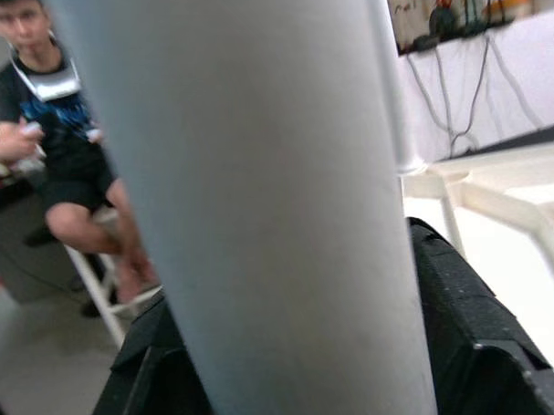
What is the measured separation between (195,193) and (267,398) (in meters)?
0.03

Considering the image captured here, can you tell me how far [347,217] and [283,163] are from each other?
0.043ft

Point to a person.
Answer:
(47,121)

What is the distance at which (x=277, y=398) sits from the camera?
58mm

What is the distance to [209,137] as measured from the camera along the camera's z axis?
2.03 inches

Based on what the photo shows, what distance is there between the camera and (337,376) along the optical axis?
0.186 ft

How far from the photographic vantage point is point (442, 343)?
0.06 m

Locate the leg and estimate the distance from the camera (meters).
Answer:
[256,213], 0.055 meters

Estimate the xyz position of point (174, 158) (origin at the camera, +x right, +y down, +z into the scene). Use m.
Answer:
(-0.015, -0.007, 0.054)

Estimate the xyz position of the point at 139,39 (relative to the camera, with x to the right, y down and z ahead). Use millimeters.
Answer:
(-18, -22, 48)

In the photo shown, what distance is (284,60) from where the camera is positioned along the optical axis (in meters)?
0.05

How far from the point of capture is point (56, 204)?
1.04m

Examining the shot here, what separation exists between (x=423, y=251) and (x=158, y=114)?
0.05m

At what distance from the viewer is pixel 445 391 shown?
61 millimetres

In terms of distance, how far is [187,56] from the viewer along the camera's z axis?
48 mm

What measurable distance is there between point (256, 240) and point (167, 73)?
0.03 meters
